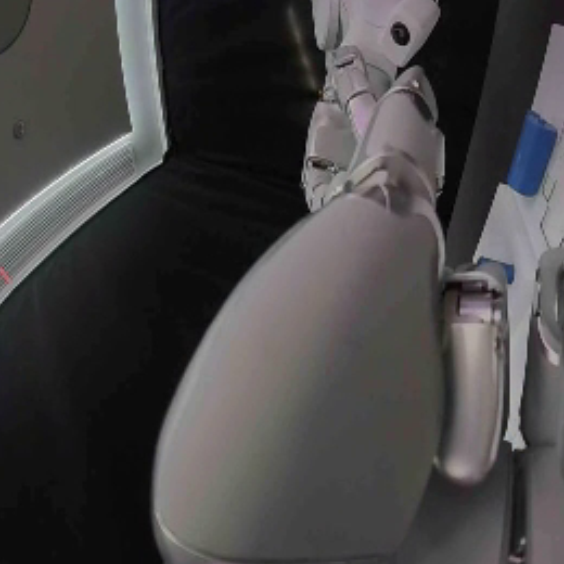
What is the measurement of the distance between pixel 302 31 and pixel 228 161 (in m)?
0.775

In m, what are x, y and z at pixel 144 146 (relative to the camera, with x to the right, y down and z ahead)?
(-0.888, -0.640, 1.679)

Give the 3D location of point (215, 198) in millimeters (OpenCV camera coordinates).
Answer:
(-349, -335, 1481)

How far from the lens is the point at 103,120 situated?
1.392 m

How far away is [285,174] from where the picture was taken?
60.04 inches

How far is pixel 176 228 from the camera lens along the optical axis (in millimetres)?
1370

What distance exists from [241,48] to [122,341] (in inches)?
46.27

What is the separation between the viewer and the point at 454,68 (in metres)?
0.853

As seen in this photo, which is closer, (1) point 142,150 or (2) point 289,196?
(2) point 289,196

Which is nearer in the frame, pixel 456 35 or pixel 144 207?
pixel 456 35

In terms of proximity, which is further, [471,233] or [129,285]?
[129,285]

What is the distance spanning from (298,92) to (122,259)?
1.019m

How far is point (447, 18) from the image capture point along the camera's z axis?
76.6 cm

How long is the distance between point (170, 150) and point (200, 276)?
3.468 ft

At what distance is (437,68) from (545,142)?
0.999 m

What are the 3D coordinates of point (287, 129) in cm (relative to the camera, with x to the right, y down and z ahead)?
(0.9, -60.9, 138.1)

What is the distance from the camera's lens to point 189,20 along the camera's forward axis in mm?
1331

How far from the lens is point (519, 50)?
253mm

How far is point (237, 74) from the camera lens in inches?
53.53

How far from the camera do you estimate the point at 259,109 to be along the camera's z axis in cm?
140.1

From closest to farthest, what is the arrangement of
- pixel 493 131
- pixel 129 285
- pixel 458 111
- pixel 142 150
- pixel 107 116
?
pixel 493 131, pixel 458 111, pixel 129 285, pixel 107 116, pixel 142 150

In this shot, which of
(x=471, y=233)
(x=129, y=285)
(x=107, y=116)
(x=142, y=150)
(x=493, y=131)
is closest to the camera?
(x=493, y=131)

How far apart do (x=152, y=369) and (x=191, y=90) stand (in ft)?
4.191
